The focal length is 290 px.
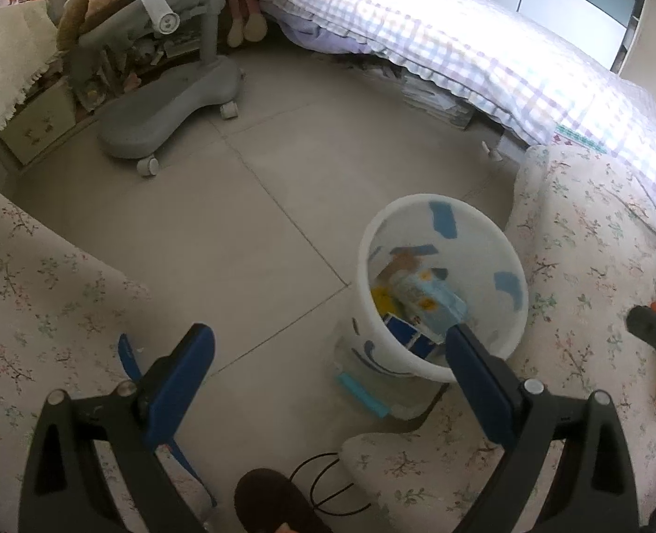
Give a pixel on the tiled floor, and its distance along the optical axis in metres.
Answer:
(201,216), 0.626 metres

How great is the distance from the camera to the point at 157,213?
627mm

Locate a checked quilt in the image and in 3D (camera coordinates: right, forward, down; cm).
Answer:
(481, 57), at (33.5, 43.3, -44.5)

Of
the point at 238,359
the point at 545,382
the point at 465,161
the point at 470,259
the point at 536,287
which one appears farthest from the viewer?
the point at 465,161

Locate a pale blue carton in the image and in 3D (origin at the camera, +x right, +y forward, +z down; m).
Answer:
[430,303], at (0.127, 0.343, 0.047)

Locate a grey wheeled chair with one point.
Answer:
(163, 104)

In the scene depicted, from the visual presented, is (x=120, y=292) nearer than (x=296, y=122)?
Yes

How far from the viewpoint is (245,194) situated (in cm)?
66.1

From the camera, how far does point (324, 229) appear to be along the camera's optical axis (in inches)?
24.49

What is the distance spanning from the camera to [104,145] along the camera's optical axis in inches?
25.24

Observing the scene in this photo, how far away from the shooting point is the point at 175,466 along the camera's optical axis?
13.03 inches

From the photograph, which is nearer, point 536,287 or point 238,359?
point 536,287

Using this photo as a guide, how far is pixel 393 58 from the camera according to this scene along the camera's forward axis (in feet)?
2.025

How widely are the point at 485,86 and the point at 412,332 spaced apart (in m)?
0.535

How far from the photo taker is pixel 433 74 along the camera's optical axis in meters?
0.562

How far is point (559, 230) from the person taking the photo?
0.262m

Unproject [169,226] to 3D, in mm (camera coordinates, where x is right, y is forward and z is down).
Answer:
(-379, 609, -89)

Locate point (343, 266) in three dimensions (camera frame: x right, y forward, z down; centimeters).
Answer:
(3.1, 58.3, -0.1)

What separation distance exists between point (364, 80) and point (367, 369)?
1.051 meters

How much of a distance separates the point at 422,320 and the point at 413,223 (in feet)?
0.459

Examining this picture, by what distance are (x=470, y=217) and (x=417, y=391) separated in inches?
9.58

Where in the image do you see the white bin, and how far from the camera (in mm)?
[378, 333], 212 mm

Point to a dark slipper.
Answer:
(275, 501)
